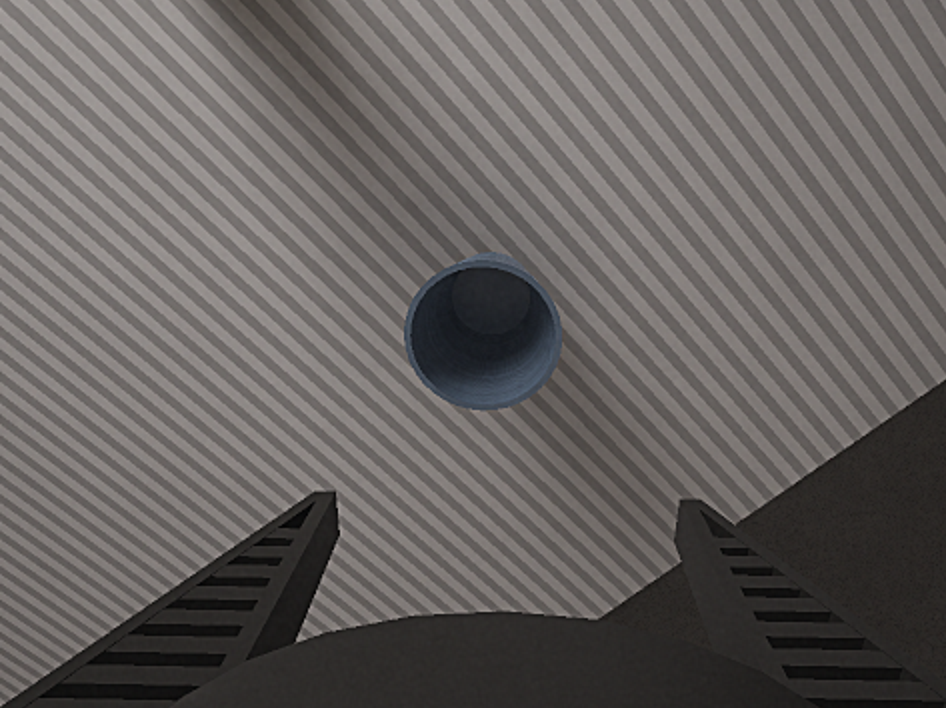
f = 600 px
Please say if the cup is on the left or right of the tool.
left

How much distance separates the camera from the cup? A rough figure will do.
approximately 36 cm

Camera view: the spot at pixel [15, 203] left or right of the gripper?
left

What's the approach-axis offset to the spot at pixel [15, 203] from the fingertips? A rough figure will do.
approximately 24 cm

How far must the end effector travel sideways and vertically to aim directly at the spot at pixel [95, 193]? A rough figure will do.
left 23 cm and up 4 cm

